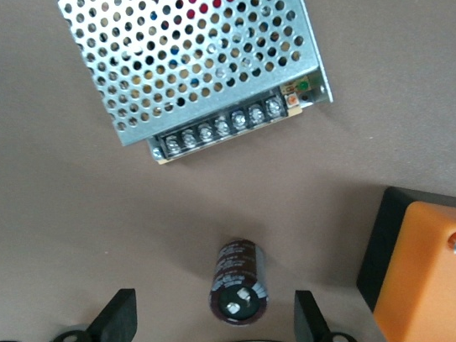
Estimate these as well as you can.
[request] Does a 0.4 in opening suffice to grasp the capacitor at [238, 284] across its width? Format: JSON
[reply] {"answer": false}
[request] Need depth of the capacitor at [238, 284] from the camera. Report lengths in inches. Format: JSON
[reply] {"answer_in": 6.3}
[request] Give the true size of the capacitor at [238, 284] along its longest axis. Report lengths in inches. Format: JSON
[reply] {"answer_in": 1.9}
